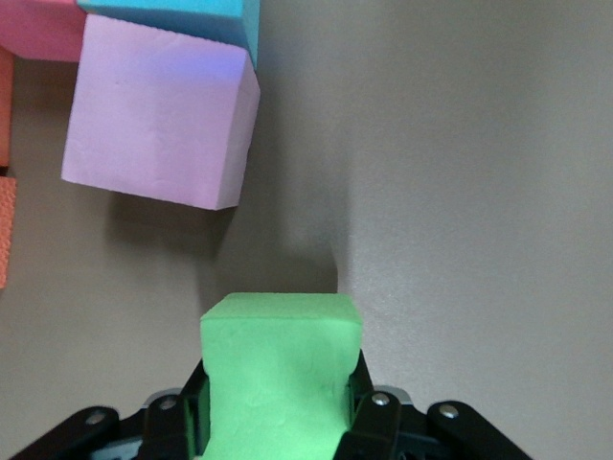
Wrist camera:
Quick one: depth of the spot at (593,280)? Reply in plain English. Measured from the camera, the spot at (593,280) is 8.3 inches away.
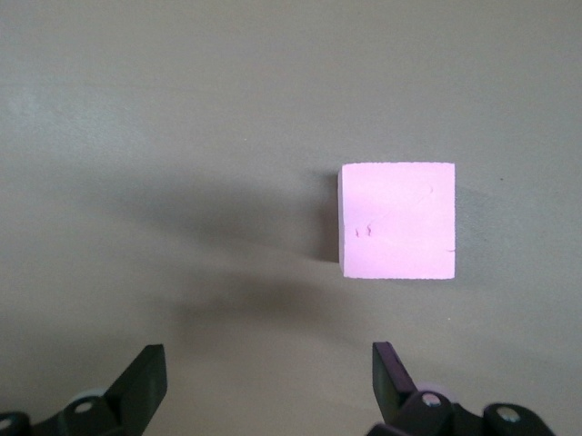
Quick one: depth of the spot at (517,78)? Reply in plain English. Measured from the camera, the spot at (517,78) is 9.3 inches away.
